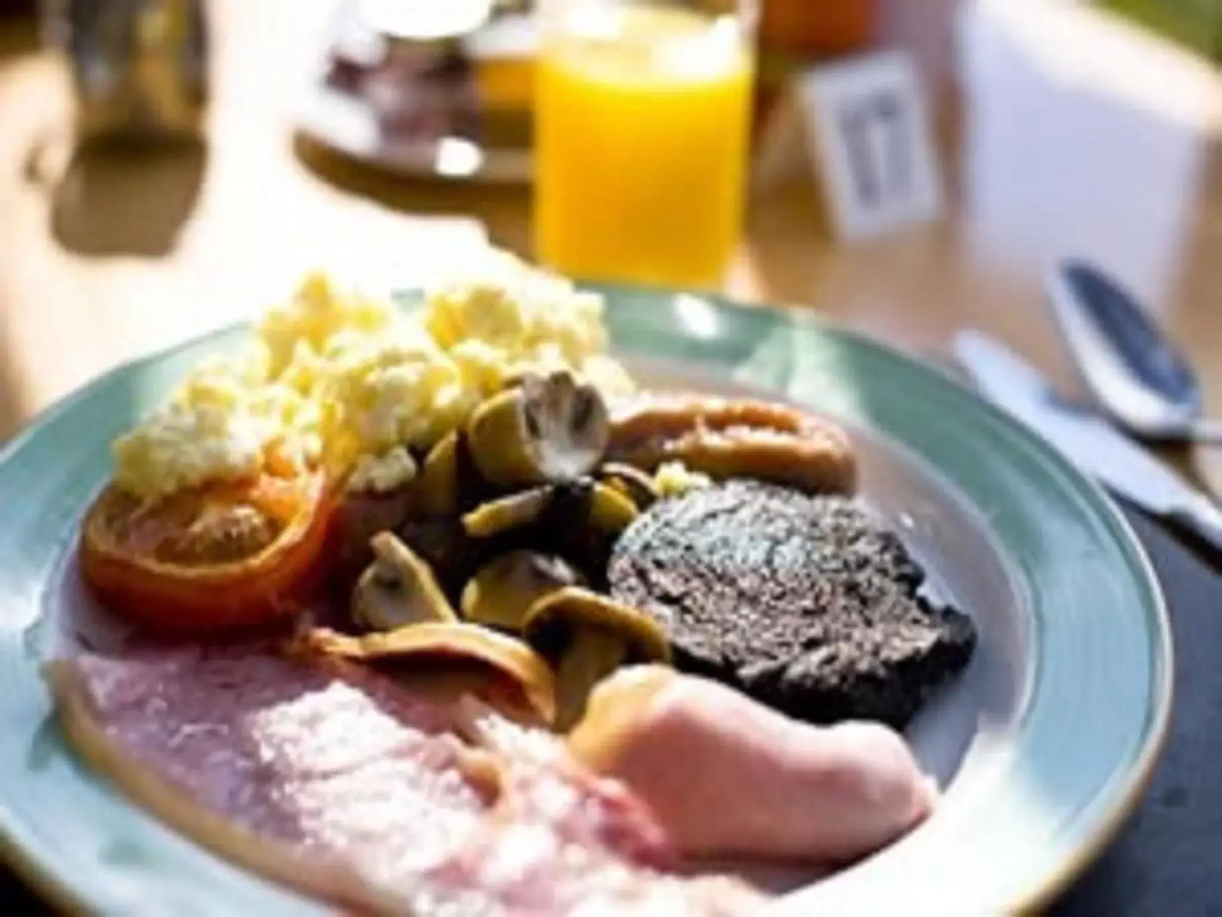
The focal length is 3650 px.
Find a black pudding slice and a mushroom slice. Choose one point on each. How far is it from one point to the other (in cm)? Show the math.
Black pudding slice: pixel (792, 602), depth ≈ 83.8 cm
Mushroom slice: pixel (449, 651), depth ≈ 82.7 cm
Offset across the image ≈ 7.9 cm
Depth offset = 83.8 - 82.7 = 1.1 cm
Straight-line distance = √(offset across the image² + depth offset²) = √(7.9² + 1.1²) = 8.0 cm
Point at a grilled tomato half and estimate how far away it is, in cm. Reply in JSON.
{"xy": [208, 553], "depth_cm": 84.3}
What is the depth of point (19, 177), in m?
1.16
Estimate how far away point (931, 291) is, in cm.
112.0
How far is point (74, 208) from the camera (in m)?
1.14
